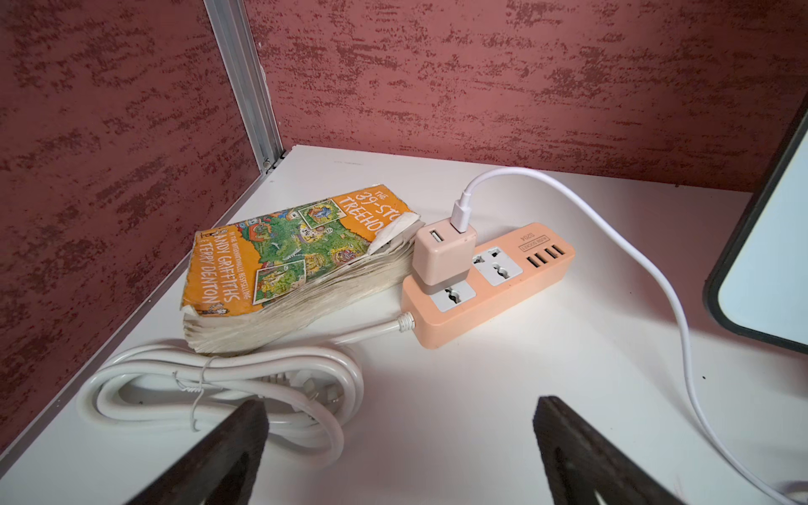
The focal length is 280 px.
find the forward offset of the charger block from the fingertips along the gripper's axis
Looks like 11.0 cm.
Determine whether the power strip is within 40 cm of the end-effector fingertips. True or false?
true
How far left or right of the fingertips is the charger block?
That's 2.9 cm to the right.
